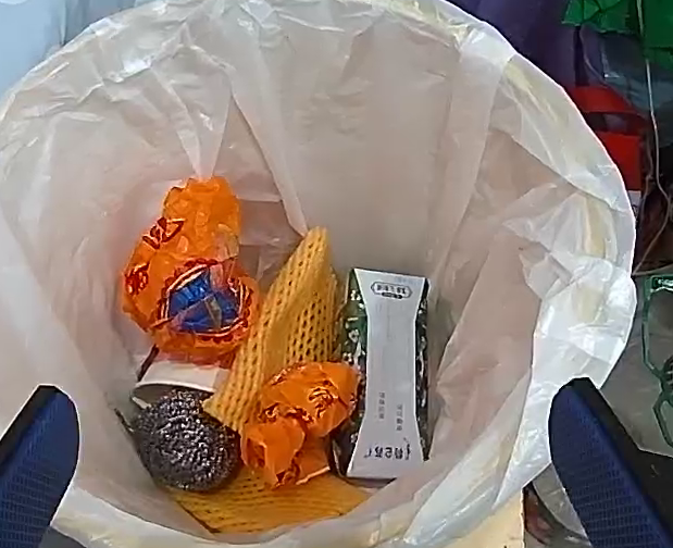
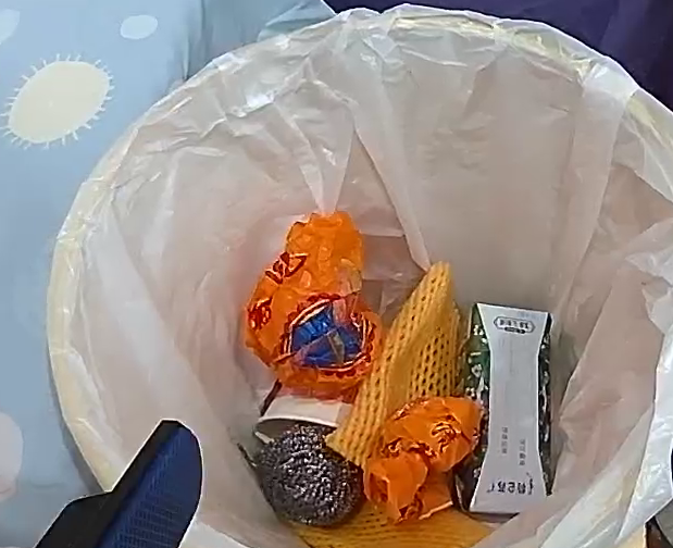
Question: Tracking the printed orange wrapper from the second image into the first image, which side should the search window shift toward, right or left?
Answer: Left.

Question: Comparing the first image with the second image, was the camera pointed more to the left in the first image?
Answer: No.

